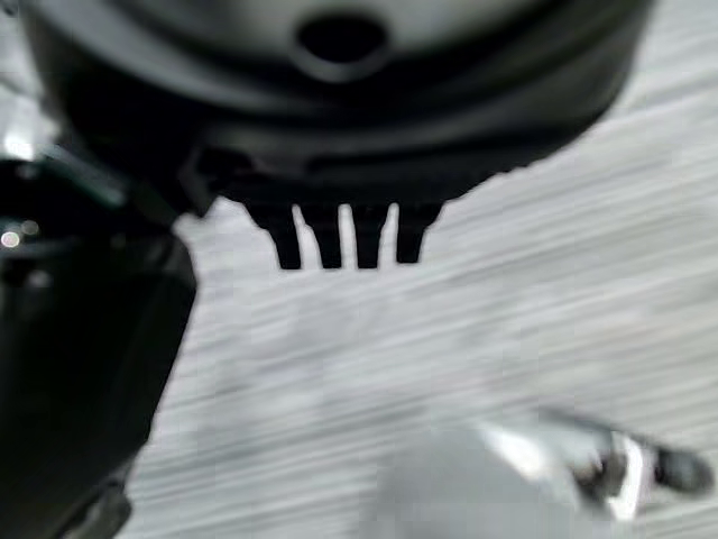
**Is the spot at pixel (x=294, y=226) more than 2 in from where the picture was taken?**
Yep.

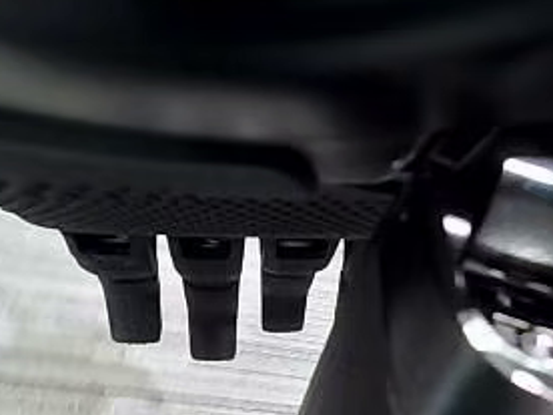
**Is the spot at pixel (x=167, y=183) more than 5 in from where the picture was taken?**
Nope.

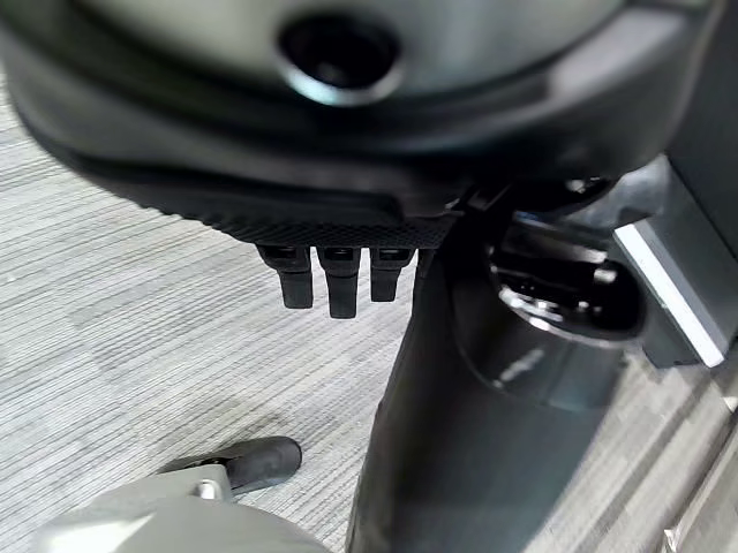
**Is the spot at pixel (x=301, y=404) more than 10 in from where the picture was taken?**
Yep.

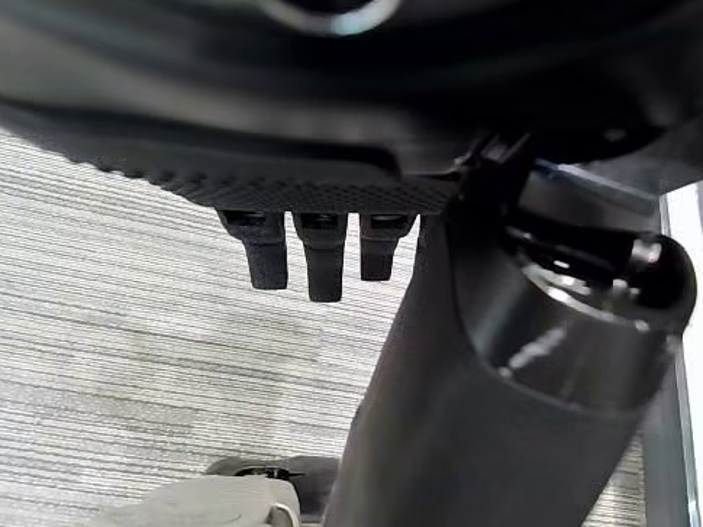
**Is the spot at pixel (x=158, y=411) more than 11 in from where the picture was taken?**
Yep.

